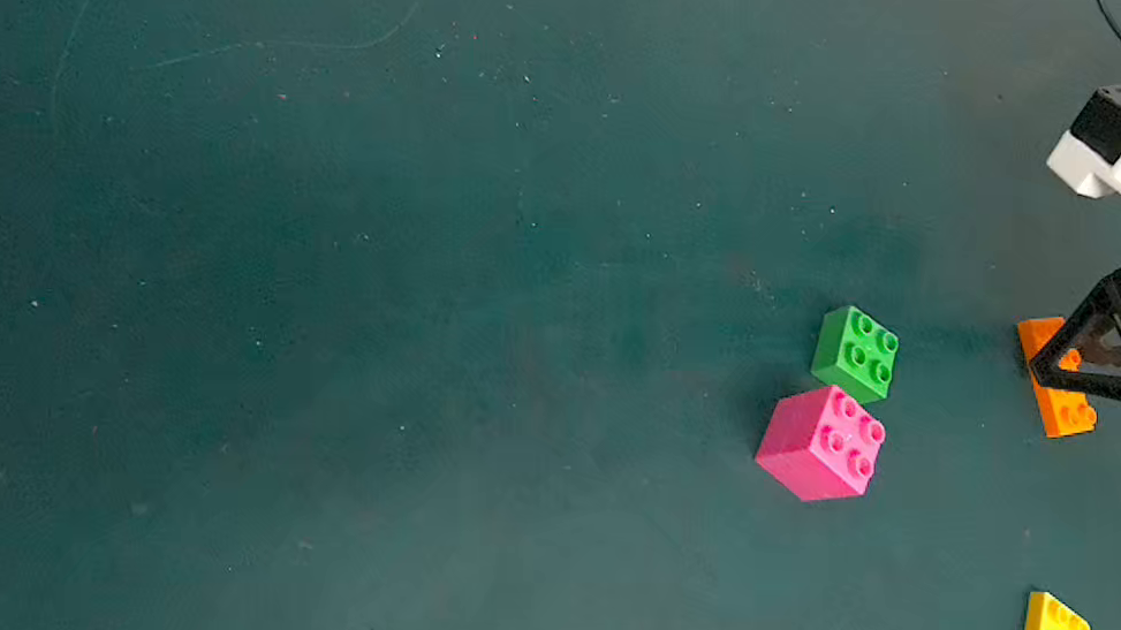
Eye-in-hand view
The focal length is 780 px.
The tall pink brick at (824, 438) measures 1.8 inches across.
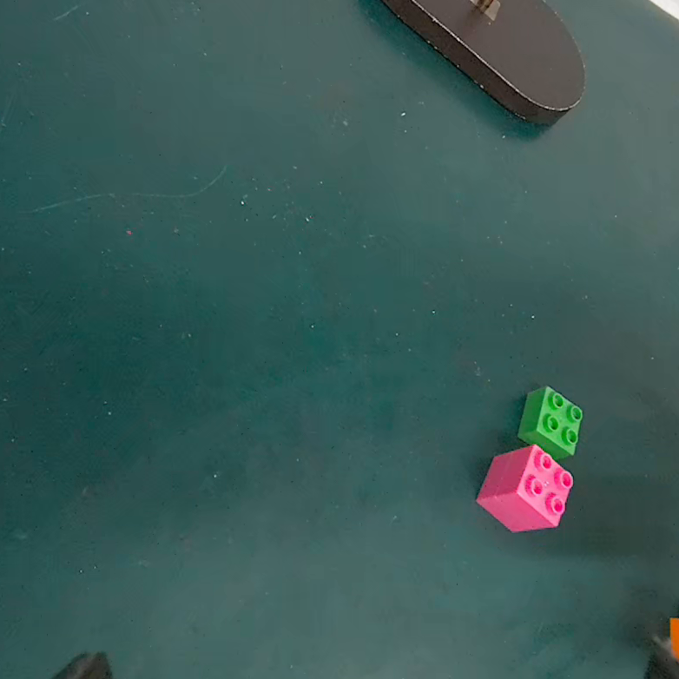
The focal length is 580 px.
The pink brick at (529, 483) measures 1.8 inches across.
